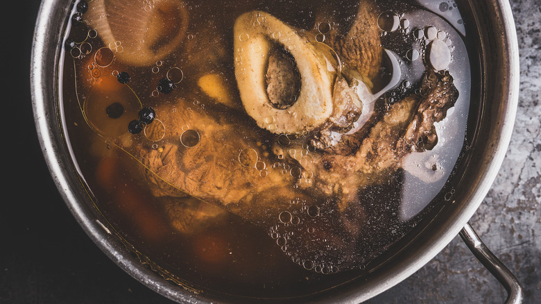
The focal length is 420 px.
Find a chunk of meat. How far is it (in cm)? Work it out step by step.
Pixel: (385, 140)
Opposite edges: (321, 190), (454, 87)
Size in the image = sqrt((454 - 321)^2 + (190 - 87)^2) = 168 px
Physical size ≈ 7.5 cm
Depth = focal length * physical size / size in the image = 420 * 7.5 / 168 = 18.8 cm
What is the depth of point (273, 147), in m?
0.191
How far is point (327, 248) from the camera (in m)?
0.195
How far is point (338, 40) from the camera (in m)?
0.187
